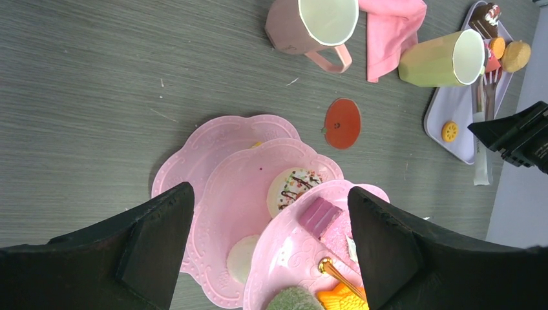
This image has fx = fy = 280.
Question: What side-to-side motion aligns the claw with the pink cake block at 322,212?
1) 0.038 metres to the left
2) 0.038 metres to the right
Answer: 2) 0.038 metres to the right

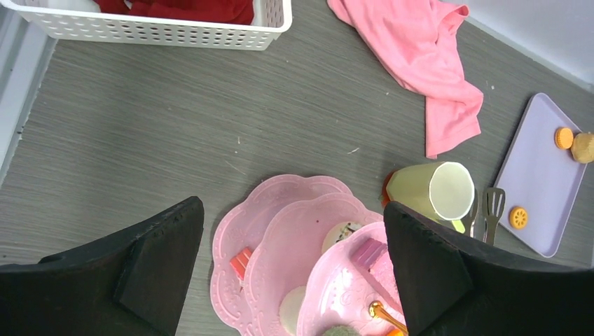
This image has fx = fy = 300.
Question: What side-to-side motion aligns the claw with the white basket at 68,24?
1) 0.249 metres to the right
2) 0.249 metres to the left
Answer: 2) 0.249 metres to the left

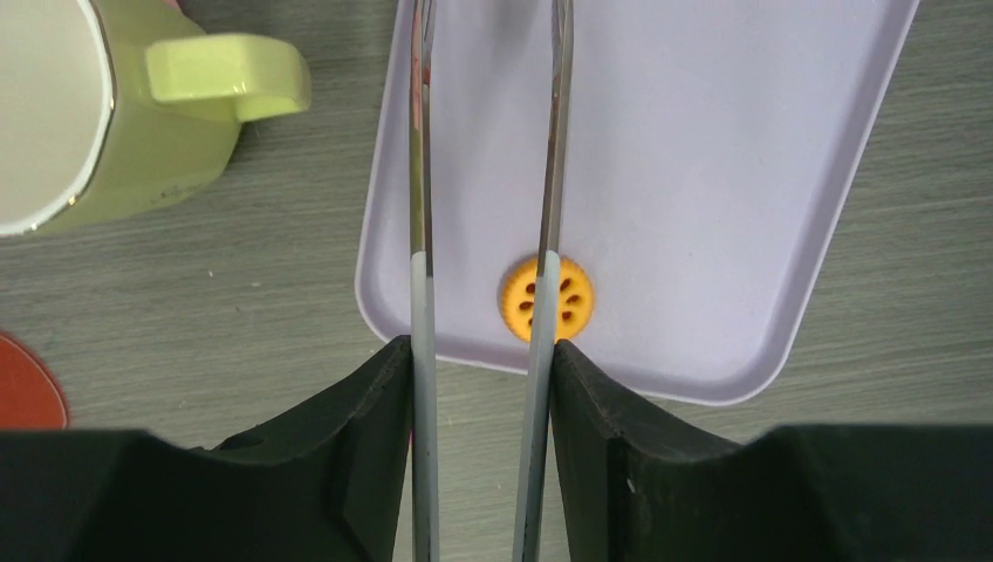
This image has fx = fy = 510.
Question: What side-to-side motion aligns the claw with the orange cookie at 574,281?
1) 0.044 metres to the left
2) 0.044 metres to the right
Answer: 2) 0.044 metres to the right

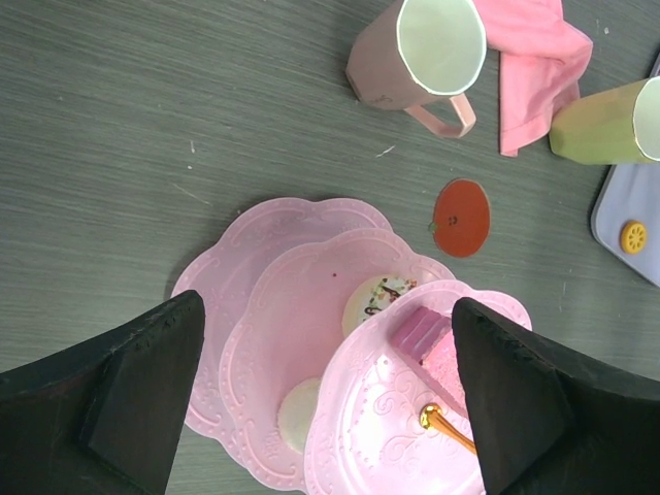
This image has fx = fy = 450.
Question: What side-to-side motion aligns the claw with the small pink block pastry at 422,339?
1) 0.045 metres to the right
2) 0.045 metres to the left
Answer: 1) 0.045 metres to the right

